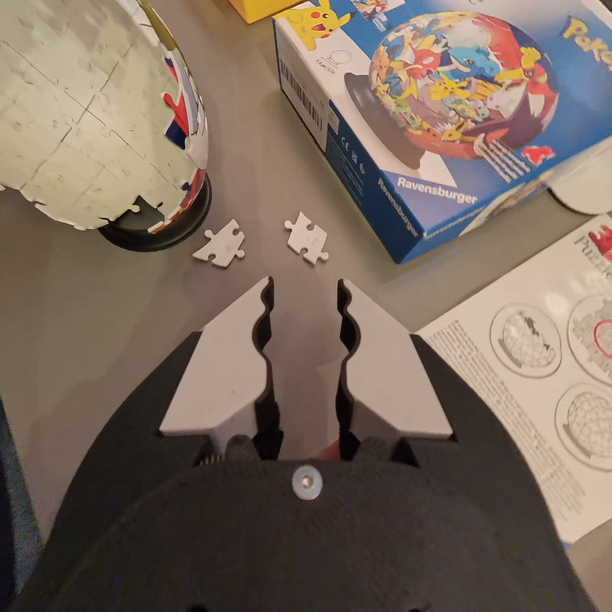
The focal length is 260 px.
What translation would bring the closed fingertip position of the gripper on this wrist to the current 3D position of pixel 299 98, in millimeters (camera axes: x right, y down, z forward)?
(-6, -150, 53)

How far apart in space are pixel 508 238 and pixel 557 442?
0.471ft

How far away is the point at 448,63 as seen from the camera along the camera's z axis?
170mm

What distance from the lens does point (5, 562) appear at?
0.525 feet

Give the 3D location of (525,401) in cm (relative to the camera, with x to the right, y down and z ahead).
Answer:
(14.6, 6.3, 17.1)

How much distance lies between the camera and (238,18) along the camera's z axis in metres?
0.24

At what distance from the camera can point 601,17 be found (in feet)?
0.80

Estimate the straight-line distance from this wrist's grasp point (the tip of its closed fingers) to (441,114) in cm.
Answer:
13.6

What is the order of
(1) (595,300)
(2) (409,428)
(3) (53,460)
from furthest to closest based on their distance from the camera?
(1) (595,300) > (3) (53,460) > (2) (409,428)

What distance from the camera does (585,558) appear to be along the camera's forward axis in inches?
5.96

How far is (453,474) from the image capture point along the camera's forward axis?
2.16 inches

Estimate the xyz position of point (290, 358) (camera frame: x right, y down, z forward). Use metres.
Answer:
(-0.011, 0.036, 0.176)

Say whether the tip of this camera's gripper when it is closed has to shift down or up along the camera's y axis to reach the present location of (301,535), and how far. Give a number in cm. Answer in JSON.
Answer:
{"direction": "down", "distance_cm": 5.3}

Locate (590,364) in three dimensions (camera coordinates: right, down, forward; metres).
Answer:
(0.195, 0.040, 0.176)

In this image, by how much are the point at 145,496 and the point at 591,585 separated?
0.831 ft

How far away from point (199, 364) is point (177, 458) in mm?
28

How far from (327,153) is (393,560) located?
0.23 metres

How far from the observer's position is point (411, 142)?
0.16 m

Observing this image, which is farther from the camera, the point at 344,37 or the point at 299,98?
the point at 299,98

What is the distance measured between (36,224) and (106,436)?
0.745 feet

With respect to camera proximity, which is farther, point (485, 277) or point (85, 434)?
point (485, 277)

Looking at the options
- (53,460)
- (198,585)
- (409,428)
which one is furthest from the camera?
(53,460)

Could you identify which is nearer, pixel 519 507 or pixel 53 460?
pixel 519 507

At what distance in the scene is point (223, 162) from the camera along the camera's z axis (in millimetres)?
210

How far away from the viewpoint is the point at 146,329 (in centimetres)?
17.9

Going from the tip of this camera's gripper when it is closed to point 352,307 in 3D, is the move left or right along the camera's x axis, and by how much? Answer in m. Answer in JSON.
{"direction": "right", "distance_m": 0.019}

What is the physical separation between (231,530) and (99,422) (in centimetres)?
17.5
